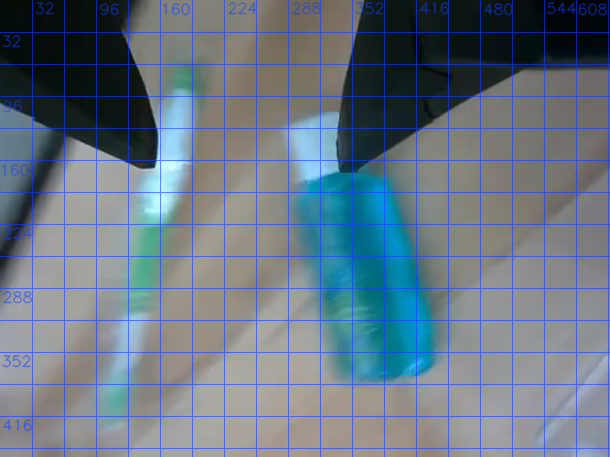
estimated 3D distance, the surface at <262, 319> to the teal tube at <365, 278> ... 63 millimeters
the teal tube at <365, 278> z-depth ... 132 millimeters
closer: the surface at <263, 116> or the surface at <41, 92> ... the surface at <41, 92>
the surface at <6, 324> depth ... 265 millimeters
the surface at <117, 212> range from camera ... 207 millimeters
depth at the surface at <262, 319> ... 177 millimeters
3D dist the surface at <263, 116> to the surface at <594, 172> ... 113 millimeters
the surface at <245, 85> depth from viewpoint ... 166 millimeters
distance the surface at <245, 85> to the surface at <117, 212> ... 97 millimeters
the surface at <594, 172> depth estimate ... 122 millimeters
